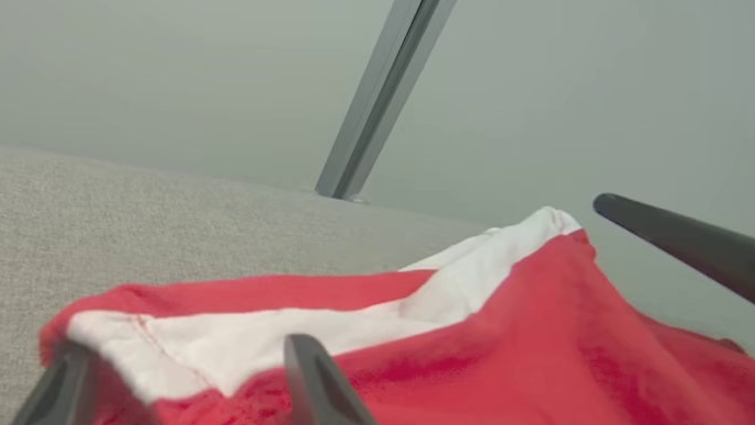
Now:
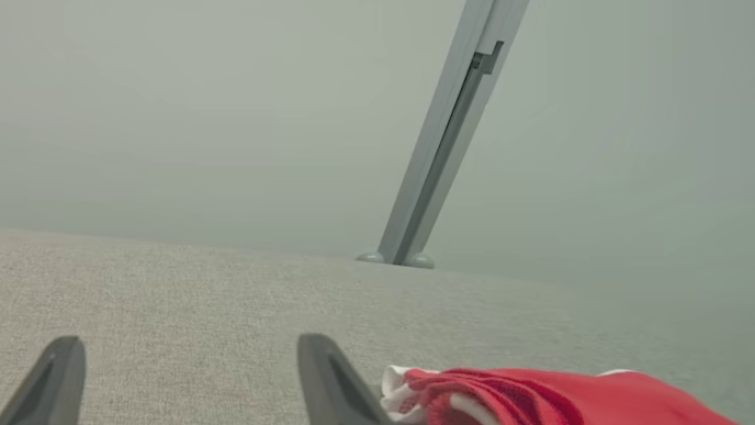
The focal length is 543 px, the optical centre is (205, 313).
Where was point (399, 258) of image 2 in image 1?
[338, 195]
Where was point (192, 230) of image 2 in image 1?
[113, 152]
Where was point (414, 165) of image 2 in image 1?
[360, 95]
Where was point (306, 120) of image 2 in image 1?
[248, 31]
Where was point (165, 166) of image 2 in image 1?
[82, 73]
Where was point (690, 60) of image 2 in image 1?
[645, 5]
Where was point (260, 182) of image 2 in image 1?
[193, 102]
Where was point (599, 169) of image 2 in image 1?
[543, 115]
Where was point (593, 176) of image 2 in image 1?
[535, 122]
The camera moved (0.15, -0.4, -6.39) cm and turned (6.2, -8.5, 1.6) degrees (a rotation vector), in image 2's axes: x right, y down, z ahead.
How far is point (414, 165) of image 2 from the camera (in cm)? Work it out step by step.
Same point in image 1: (360, 95)
Lens distortion: small
Without the rotation = (360, 95) rotated by (-6.2, 8.5, -1.6) degrees = (438, 146)
Disparity in x = 438 - 414 = 24 px
Pixels from centre = 438 - 205 = 233 px
Depth = (focal length · move right - pixels from centre · move ahead) / disparity = (543 · 0.15 - 233 · (-6.39)) / 24 = (81.45 - (-1488.87)) / 24 = 1570.32 / 24 = 65.4 cm
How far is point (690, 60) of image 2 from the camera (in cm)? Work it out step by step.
Same point in image 1: (645, 5)
Lens distortion: too large to triangulate
Estimated depth ≈ 58.6 cm
